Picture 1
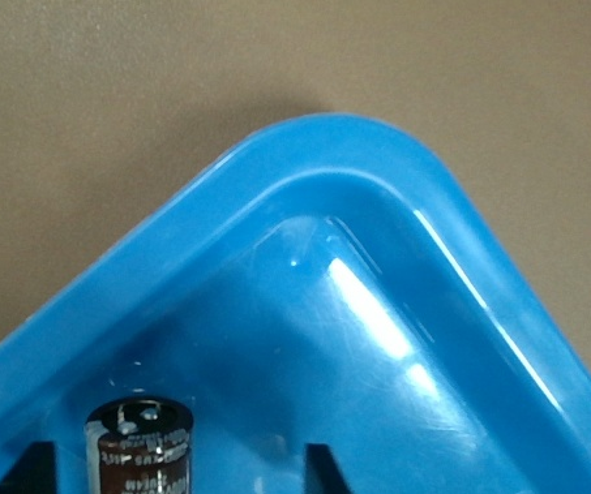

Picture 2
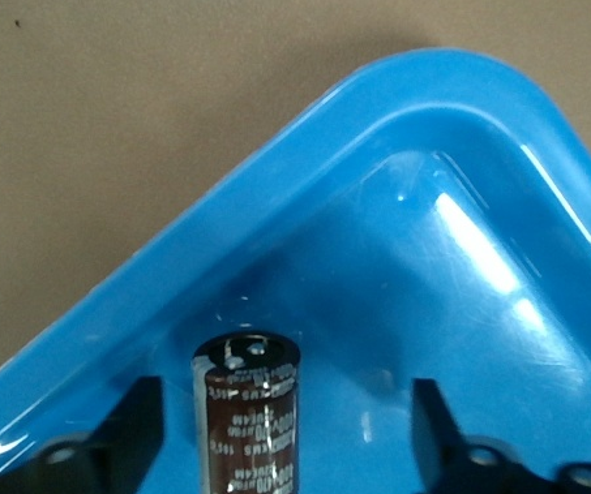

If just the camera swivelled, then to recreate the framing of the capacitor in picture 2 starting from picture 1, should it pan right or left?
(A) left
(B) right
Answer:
A
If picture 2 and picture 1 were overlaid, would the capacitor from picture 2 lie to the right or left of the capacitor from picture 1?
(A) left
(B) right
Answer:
B
